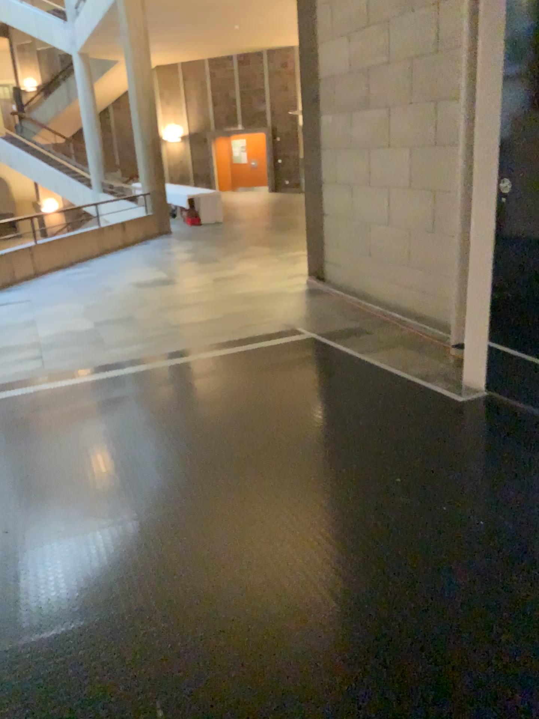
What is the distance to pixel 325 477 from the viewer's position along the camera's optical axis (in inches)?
120

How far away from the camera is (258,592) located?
7.31 ft

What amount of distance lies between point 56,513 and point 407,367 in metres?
2.72

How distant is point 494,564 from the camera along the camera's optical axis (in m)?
2.26

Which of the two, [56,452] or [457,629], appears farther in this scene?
[56,452]

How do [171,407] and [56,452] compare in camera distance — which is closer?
[56,452]

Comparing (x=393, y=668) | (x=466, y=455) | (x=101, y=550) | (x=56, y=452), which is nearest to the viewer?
(x=393, y=668)

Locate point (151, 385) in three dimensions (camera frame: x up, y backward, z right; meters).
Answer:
(-0.26, -4.64, -0.90)

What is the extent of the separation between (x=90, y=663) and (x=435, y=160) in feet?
13.0

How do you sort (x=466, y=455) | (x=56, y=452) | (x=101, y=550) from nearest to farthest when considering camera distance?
1. (x=101, y=550)
2. (x=466, y=455)
3. (x=56, y=452)

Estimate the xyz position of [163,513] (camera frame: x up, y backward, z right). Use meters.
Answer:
(-0.76, -2.83, -0.50)

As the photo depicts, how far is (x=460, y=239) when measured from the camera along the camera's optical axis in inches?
177

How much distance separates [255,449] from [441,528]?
1.20 meters

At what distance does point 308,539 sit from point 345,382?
6.37ft

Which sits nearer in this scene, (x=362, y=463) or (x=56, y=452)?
(x=362, y=463)

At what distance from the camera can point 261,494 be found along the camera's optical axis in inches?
115

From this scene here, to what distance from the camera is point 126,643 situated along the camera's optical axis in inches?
80.2

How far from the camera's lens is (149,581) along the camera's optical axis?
7.71 ft

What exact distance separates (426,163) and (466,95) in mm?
742

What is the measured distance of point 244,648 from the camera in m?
1.96

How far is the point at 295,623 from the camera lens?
6.75 ft

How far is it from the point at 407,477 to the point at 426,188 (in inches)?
102

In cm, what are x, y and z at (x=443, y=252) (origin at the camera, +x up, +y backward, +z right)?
(76, -466, 135)
